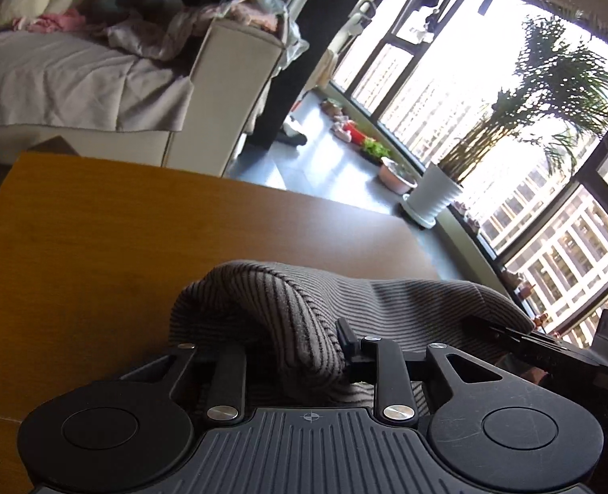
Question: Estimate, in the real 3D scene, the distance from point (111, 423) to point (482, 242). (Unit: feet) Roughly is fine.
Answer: 7 feet

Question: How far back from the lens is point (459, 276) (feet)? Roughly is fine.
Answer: 6 feet

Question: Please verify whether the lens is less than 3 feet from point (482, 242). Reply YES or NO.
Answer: NO

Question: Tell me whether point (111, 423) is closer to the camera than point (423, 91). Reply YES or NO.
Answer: YES

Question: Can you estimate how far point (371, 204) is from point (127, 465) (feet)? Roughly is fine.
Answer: 6 feet

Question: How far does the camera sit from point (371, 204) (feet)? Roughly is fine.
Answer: 6 feet

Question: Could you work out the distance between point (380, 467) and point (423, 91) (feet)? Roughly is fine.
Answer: 10 feet

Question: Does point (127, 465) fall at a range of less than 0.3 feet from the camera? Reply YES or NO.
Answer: YES

